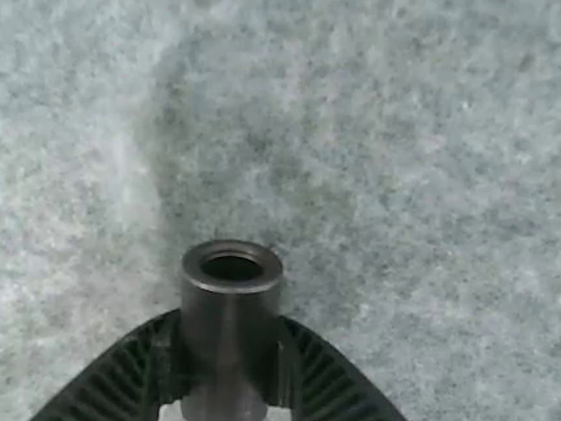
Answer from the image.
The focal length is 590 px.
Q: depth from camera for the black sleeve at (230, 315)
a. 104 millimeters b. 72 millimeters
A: a.
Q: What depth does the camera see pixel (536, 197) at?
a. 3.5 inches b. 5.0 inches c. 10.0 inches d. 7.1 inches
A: b.
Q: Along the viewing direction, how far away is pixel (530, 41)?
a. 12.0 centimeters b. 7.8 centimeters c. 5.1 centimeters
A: a.
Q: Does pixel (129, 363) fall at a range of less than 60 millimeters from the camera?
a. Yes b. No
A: b.
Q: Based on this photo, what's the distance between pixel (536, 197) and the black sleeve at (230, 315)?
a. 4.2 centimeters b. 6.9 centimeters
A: b.
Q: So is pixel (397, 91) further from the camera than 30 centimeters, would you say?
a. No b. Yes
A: a.
